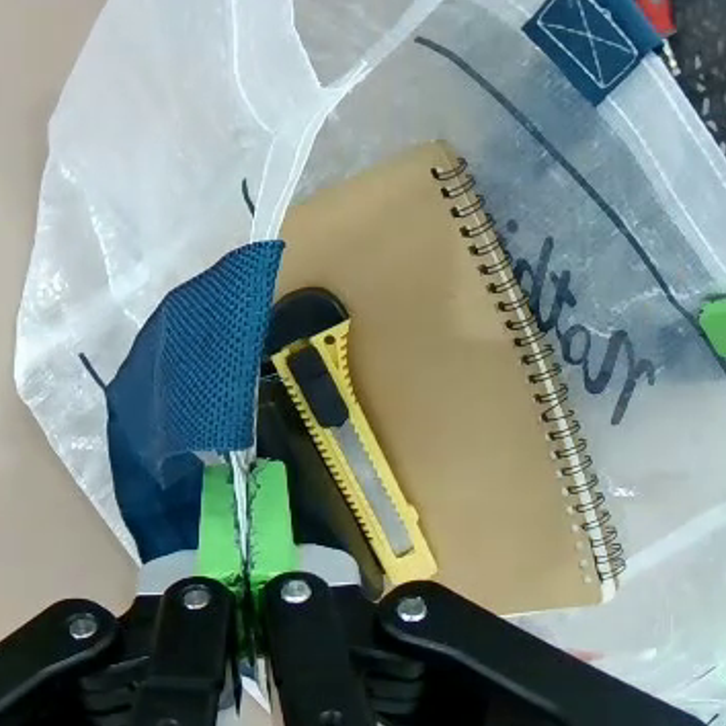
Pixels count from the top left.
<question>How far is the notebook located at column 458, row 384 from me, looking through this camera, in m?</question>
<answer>0.225 meters</answer>
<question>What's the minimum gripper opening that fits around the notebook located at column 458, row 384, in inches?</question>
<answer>2.4 inches</answer>
